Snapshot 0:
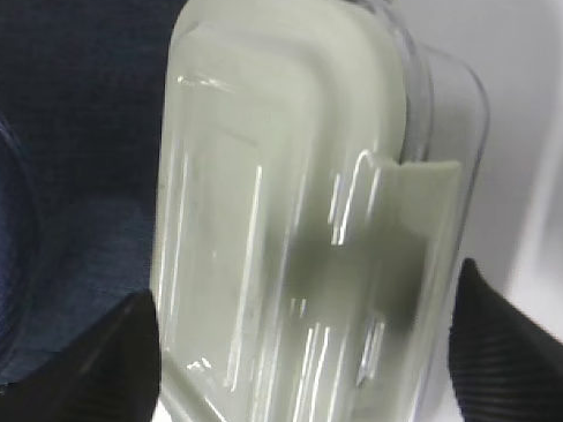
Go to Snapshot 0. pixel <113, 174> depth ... 22.7 centimeters
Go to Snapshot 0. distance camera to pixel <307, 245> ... 12.5 centimeters
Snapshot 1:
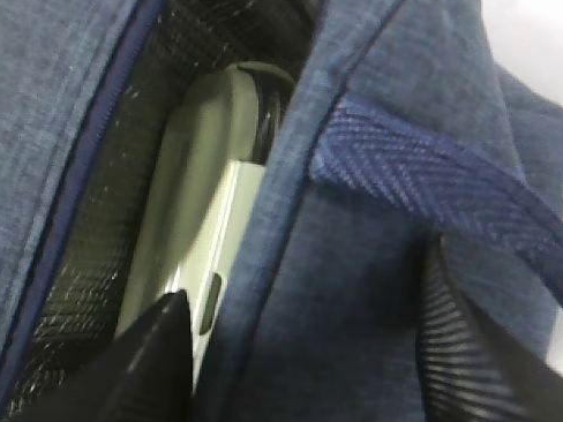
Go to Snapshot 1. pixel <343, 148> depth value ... 10.1 centimeters
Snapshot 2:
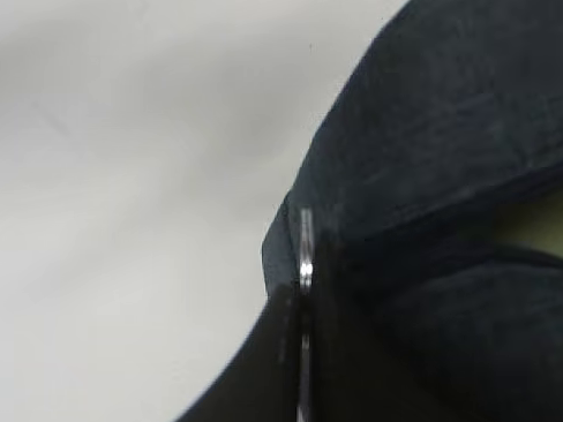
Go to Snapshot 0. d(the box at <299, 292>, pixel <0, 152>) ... 9.4 centimeters
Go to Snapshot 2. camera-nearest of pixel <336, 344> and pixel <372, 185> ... pixel <336, 344>
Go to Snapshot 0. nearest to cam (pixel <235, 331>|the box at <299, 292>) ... the box at <299, 292>
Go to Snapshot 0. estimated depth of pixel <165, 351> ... 19.0 centimeters
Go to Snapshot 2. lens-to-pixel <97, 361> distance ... 25.9 centimeters
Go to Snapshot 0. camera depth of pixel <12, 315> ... 16.6 centimeters
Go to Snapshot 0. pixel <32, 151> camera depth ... 20.3 centimeters
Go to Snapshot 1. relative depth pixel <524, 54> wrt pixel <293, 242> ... 17.8 centimeters
